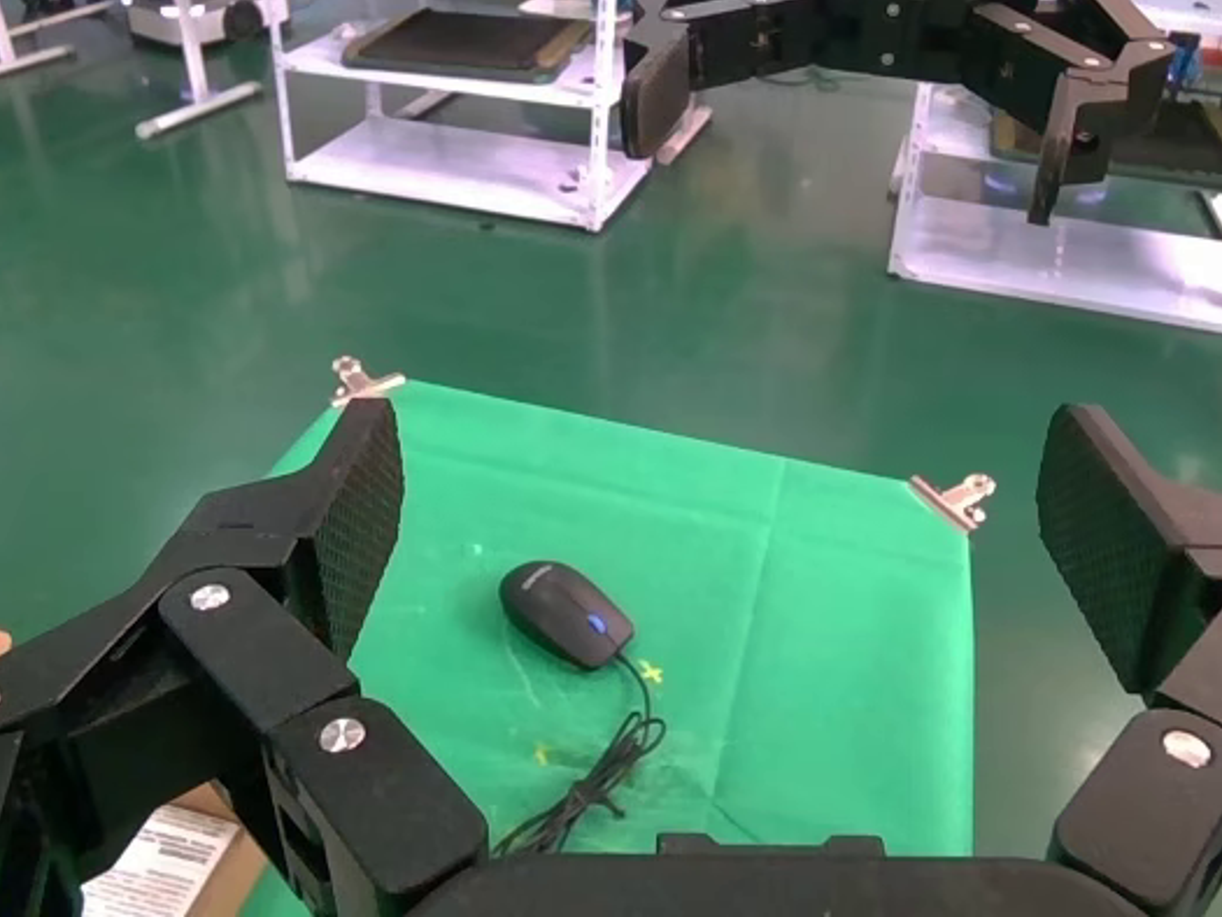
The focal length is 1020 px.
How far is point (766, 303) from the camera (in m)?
2.12
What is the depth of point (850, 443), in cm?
174.1
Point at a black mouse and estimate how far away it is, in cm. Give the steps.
Pixel: (557, 603)
Opposite edges: (519, 569), (609, 659)
Apparent size = √((609 − 519)² + (659 − 569)²) = 127 px
True size ≈ 7.9 cm
Distance = focal length × true size / apparent size = 1020 × 7.9 / 127 = 63.4 cm
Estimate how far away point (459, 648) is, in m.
0.60
